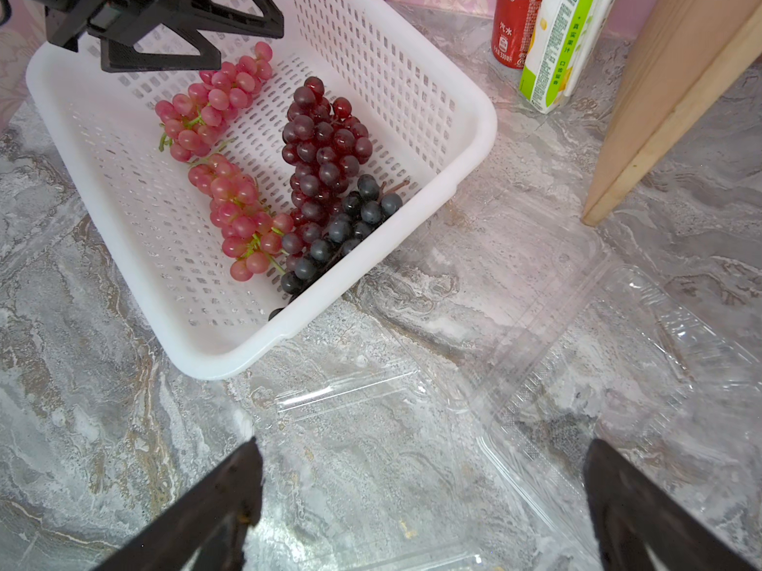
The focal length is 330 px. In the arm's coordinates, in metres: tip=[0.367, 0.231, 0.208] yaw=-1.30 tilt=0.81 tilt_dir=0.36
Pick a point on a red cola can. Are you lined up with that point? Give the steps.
Red cola can: at (513, 8)
Where the gripper would land if lowered vertically: (438, 420)
Error right in the image ≈ 0.074 m
Error up in the image ≈ 0.335 m
Image right, in the arm's axes = (cos(yaw), sin(yaw)) = (cos(-1.30), sin(-1.30)) = (0.267, -0.964)
Image up, in the arm's axes = (-sin(yaw), cos(yaw)) = (0.964, 0.267)
Move = error right × image right + error up × image up = 0.074 × (0.267, -0.964) + 0.335 × (0.964, 0.267) = (0.343, 0.018) m
New position = tip + move = (0.367, 0.231) + (0.343, 0.018) = (0.710, 0.249) m
Length of the move = √(0.343² + 0.018²) = 0.343 m
Lined up (within 0.02 m)? 0.343 ≥ 0.02, so no
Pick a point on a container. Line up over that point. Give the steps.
Container: at (575, 6)
Where the gripper would land if lowered vertically: (438, 420)
Error right in the image ≈ 0.109 m
Error up in the image ≈ 0.277 m
Image right, in the arm's axes = (cos(yaw), sin(yaw)) = (cos(-1.30), sin(-1.30)) = (0.267, -0.964)
Image up, in the arm's axes = (-sin(yaw), cos(yaw)) = (0.964, 0.267)
Move = error right × image right + error up × image up = 0.109 × (0.267, -0.964) + 0.277 × (0.964, 0.267) = (0.296, -0.031) m
New position = tip + move = (0.367, 0.231) + (0.296, -0.031) = (0.663, 0.200) m
Length of the move = √(0.296² + (-0.031)²) = 0.298 m
Lined up before the move (within 0.02 m)? 0.298 ≥ 0.02, so no
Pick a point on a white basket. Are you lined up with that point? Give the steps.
White basket: at (425, 110)
Where the gripper would land if lowered vertically: (438, 420)
Error right in the image ≈ -0.007 m
Error up in the image ≈ 0.236 m
Image right, in the arm's axes = (cos(yaw), sin(yaw)) = (cos(-1.30), sin(-1.30)) = (0.267, -0.964)
Image up, in the arm's axes = (-sin(yaw), cos(yaw)) = (0.964, 0.267)
Move = error right × image right + error up × image up = -0.007 × (0.267, -0.964) + 0.236 × (0.964, 0.267) = (0.226, 0.070) m
New position = tip + move = (0.367, 0.231) + (0.226, 0.070) = (0.593, 0.301) m
Length of the move = √(0.226² + 0.070²) = 0.237 m
Lined up (within 0.02 m)? 0.237 ≥ 0.02, so no
